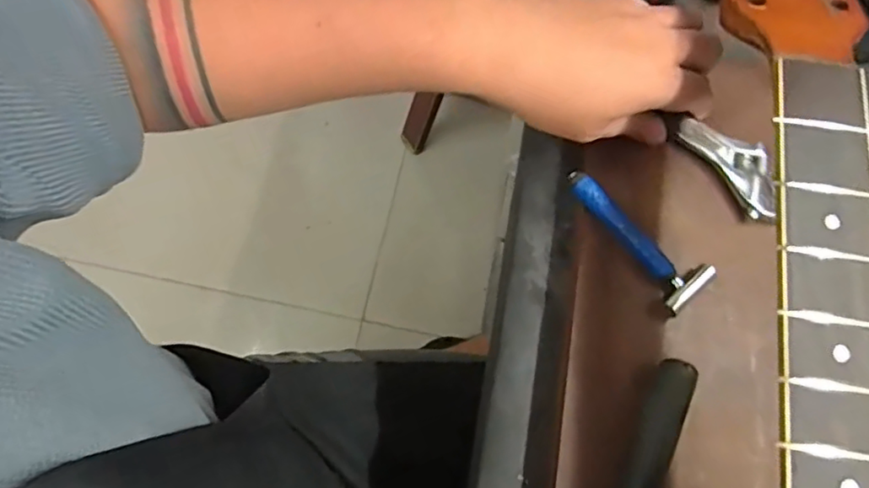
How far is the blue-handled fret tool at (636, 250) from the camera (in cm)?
38.2
